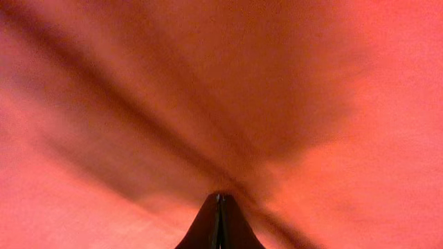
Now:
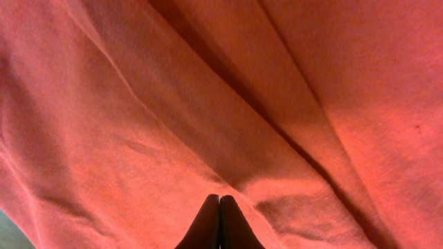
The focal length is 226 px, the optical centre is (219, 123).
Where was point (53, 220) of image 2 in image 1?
out of view
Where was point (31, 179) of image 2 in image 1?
out of view
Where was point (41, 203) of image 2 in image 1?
out of view
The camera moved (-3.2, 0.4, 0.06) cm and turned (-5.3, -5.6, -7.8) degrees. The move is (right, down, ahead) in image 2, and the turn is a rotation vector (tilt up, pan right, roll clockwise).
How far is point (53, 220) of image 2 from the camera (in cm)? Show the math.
In image 1: out of view, so can't triangulate
Depth by eye ≈ 12.7 cm
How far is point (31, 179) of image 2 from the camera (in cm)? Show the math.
In image 1: out of view, so can't triangulate
Depth by eye ≈ 12.3 cm
